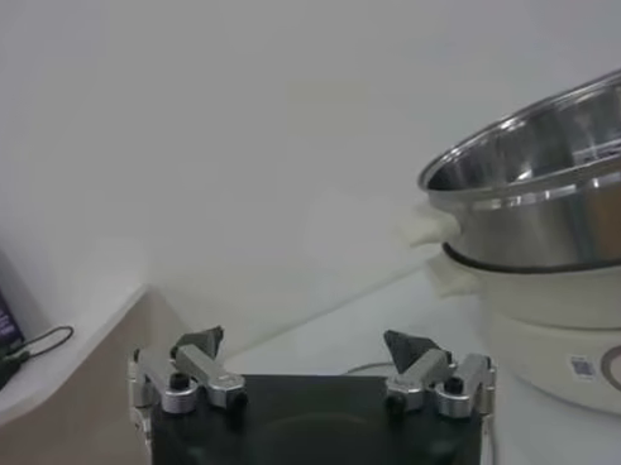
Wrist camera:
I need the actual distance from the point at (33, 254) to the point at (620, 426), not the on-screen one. About 887 mm, straight-line.
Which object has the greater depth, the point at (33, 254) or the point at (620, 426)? The point at (33, 254).
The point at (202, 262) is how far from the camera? I'd say 758 mm.
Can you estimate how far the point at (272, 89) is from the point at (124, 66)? About 250 mm.
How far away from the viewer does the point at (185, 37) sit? Somewhere near 664 mm.
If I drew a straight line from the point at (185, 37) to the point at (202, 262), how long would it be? My estimate is 383 mm.
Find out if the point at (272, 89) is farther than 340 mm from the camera yes
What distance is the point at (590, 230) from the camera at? 297 mm.
